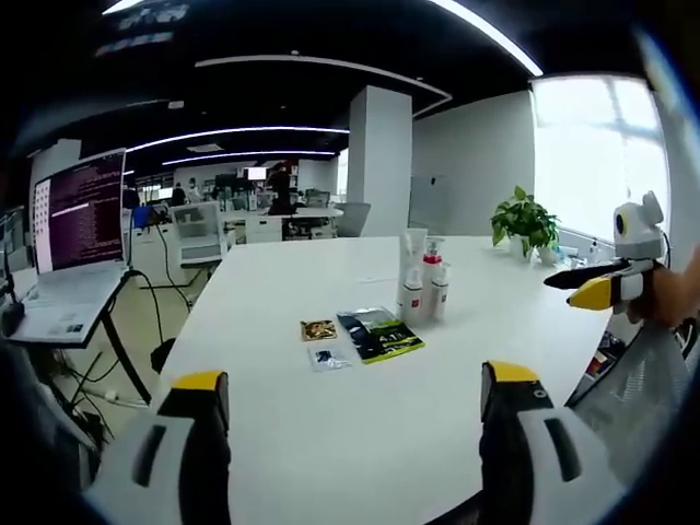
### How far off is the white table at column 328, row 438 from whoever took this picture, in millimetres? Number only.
201

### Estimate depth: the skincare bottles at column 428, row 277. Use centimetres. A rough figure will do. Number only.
44

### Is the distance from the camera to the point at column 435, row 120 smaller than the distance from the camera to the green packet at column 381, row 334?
Nope

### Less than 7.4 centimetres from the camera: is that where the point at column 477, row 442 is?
Nope

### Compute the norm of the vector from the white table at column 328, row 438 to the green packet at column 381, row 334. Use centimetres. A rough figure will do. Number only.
23

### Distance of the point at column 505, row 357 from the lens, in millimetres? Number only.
318

